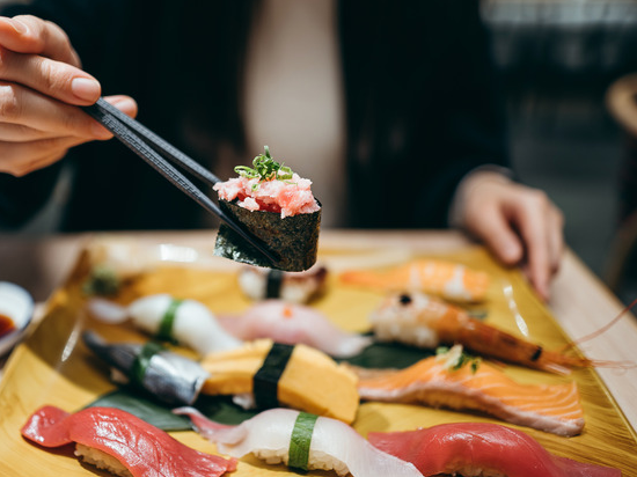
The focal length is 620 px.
<question>Which is closer to the camera if you compare the white fish nigiri at (169,321) and the black chopstick at (129,132)?</question>
<answer>The black chopstick.</answer>
<question>I need to know if the spot at (21,53) is closer than 64 centimetres to the camera.</question>
<answer>Yep.</answer>
<question>What's the distance from my viewpoint to the spot at (358,274)? No need to be exact. Spell it out.</question>
<answer>Forty centimetres.</answer>
<question>Depth reading at the spot at (478,144)? No need to be exact. Spell it out.</question>
<answer>Fifty centimetres.</answer>
<question>Would you say the spot at (270,64) sits under 22 centimetres away from the camera?</question>
<answer>Nope.</answer>
<question>Give the 3D distance separating the black chopstick at (129,132) and the spot at (270,64). No need to be exact. Spell it out.</question>
<answer>Twenty-eight centimetres.</answer>
